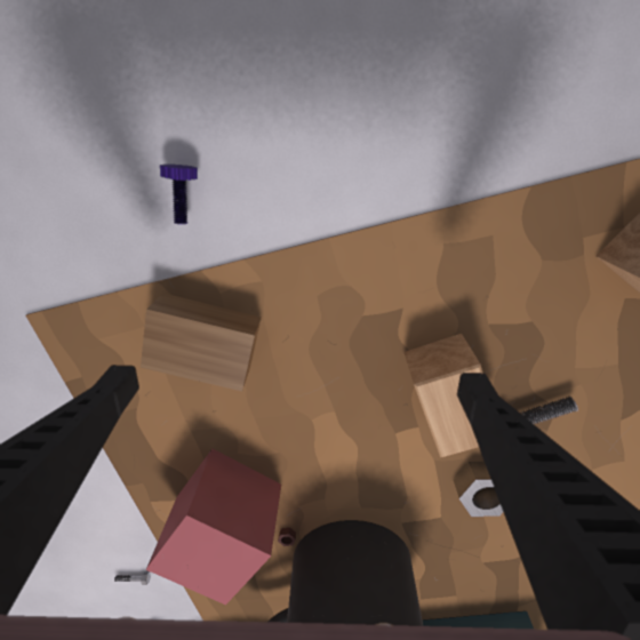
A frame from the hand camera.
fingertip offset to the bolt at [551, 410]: 5 inches to the right, 2 inches down and 2 inches forward
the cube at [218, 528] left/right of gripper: Left
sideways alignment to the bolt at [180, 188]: 2 inches to the left
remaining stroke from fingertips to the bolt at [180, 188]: 2 inches
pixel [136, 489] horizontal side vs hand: Left
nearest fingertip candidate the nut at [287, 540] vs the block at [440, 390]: The block
